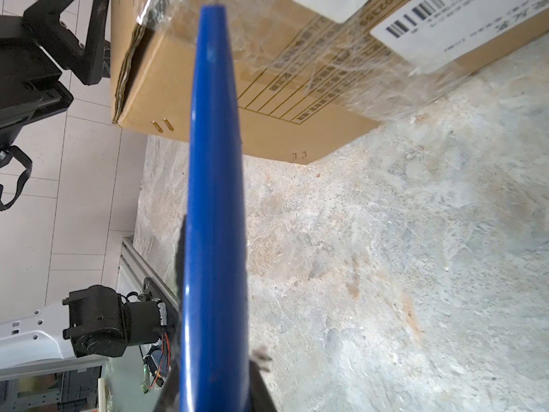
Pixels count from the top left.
Question: is the point at (x=315, y=249) behind the point at (x=141, y=227) depth-wise
Return JSON.
Answer: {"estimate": false}

Question: Would you say the point at (x=289, y=64) or the point at (x=301, y=283) is farther from the camera? Return JSON.
Answer: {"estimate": "point at (x=301, y=283)"}

Question: What distance is the point at (x=484, y=197) from the camera at in meters? Return JSON.
Answer: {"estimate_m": 0.207}

Question: How much distance lies between the point at (x=219, y=208) and the point at (x=266, y=236), point to point in meters? Return JSON.
Answer: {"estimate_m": 0.280}

Question: How far does the point at (x=219, y=208) lie from the point of view of this shot in meters? Return JSON.
Answer: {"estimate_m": 0.060}

Question: Work out how far the point at (x=266, y=236) is from the camera's viewpoint. Report lengths in meters. Return JSON.
Answer: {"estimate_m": 0.338}

